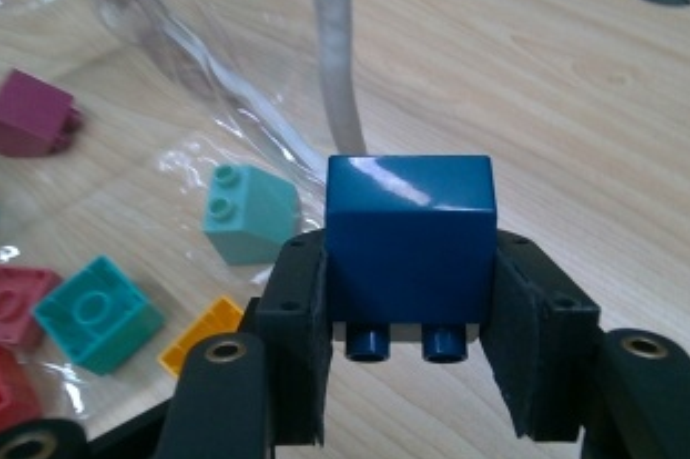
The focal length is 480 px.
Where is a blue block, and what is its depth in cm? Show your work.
Location: (409, 247)
Edges: (410, 156), (410, 324)
Apparent size = 324 - 156 = 168 px
Real size ~ 3.3 cm
Distance = focal length * real size / apparent size = 480 * 3.3 / 168 = 9.4 cm
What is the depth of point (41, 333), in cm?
19.3
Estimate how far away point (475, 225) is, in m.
0.089
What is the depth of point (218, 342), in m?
0.071
